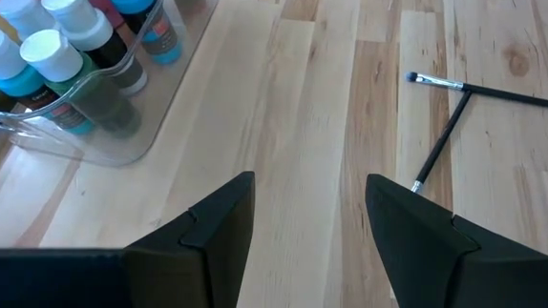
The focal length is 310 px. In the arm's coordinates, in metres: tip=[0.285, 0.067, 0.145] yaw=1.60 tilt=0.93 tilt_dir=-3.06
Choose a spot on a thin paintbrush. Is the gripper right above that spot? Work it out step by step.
Thin paintbrush: at (420, 78)
Where the gripper would land: (313, 268)
Gap right in the picture ≈ 0.108 m
Gap up in the picture ≈ 0.159 m
Picture right, in the arm's axes = (cos(yaw), sin(yaw)) = (cos(1.60), sin(1.60)) = (-0.029, 1.000)
Picture up, in the arm's axes = (-sin(yaw), cos(yaw)) = (-1.000, -0.029)
Move = gap right * picture right + gap up * picture up = 0.108 * (-0.029, 1.000) + 0.159 * (-1.000, -0.029) = (-0.162, 0.103) m
New position = tip + move = (0.285, 0.067) + (-0.162, 0.103) = (0.123, 0.170) m
Length of the move = sqrt((-0.162)^2 + 0.103^2) = 0.192 m
Lined up (within 0.02 m)? 0.192 >= 0.02, so no
